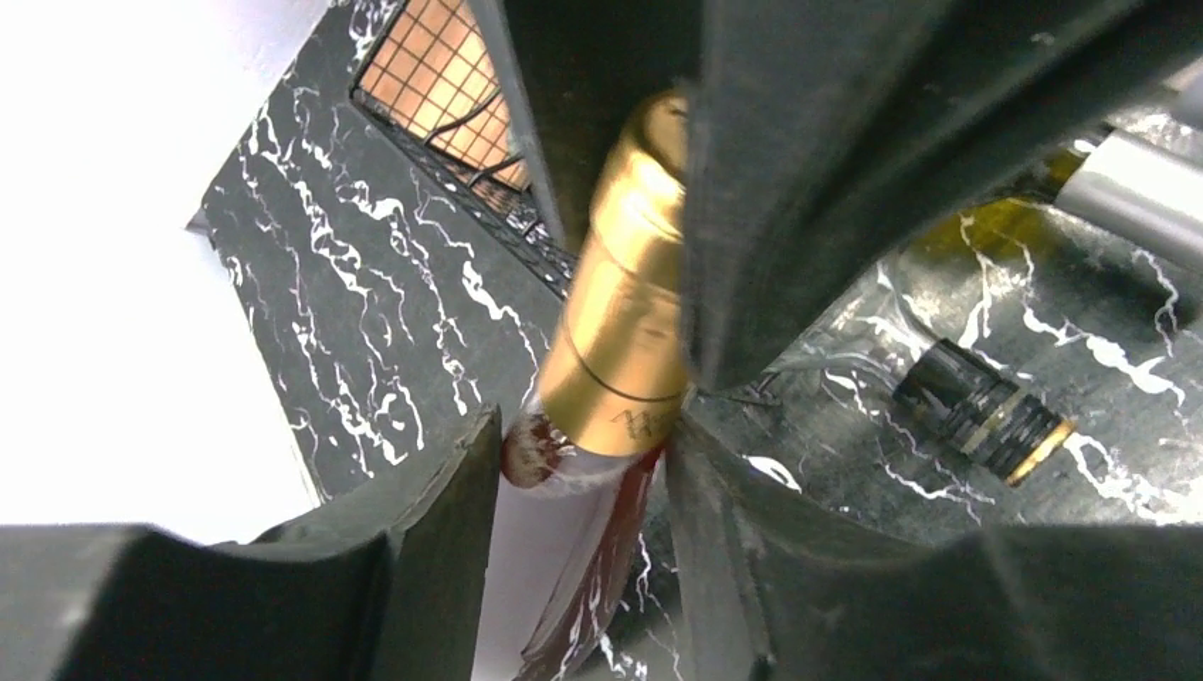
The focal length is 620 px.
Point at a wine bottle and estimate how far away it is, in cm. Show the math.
Pixel: (590, 429)
Edge pixels: (538, 374), (675, 418)
Size in pixels = sqrt((675 - 538)^2 + (418 - 374)^2) = 144 px
Actual size ≈ 2.9 cm
Distance from the camera = focal length * actual size / size in pixels = 620 * 2.9 / 144 = 12.5 cm
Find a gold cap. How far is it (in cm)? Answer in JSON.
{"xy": [612, 375], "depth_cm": 10.6}
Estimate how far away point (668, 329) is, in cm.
9.4
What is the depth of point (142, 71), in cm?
52.5
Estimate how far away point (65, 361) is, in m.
0.448
